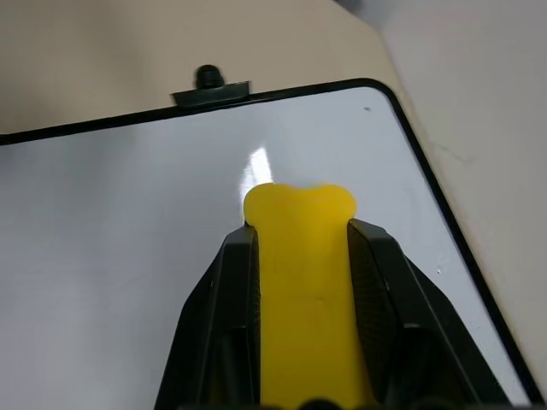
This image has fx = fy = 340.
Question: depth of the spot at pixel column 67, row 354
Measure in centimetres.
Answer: I'd estimate 10.6 centimetres.

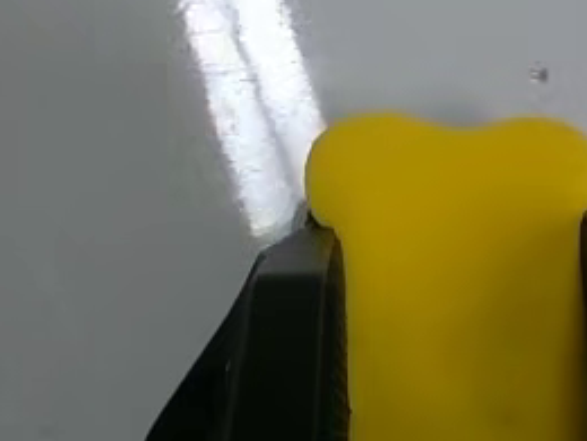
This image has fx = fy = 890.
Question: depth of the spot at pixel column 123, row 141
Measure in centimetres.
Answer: I'd estimate 10.7 centimetres.

